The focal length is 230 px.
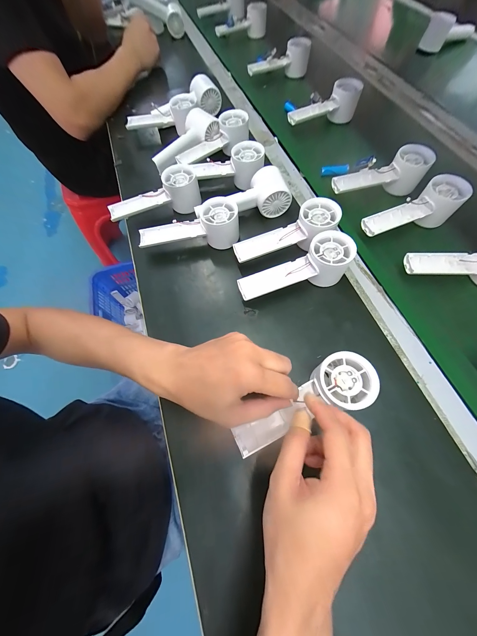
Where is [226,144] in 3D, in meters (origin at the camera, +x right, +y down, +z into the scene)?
(-0.024, -0.339, 0.446)

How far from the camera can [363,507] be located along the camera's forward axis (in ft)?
0.496

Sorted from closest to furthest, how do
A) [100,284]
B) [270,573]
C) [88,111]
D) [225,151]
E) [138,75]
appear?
[270,573]
[225,151]
[88,111]
[138,75]
[100,284]

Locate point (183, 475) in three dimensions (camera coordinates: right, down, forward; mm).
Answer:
(-61, 176, 256)

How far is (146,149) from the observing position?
52.4 cm

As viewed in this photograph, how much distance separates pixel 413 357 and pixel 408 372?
2.1cm

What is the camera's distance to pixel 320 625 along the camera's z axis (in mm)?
144

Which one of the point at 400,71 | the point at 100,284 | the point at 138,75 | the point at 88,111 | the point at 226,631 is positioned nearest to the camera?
the point at 226,631

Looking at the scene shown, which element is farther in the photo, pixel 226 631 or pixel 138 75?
pixel 138 75

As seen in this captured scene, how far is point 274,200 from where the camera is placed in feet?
1.196

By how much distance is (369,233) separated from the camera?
0.355m

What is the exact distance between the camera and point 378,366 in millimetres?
292

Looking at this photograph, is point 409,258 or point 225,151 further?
point 225,151

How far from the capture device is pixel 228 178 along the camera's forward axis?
0.423m

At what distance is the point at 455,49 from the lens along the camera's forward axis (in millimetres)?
656

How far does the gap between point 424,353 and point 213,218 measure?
34.2 cm

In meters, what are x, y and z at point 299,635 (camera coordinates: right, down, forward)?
(0.038, 0.199, 0.143)

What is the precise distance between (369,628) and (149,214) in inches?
22.78

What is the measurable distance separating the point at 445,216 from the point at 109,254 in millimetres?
1202

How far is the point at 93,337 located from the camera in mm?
259

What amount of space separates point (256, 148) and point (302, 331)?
1.067 ft

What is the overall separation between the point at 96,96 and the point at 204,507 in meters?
0.820

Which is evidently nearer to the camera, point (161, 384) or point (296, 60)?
point (161, 384)
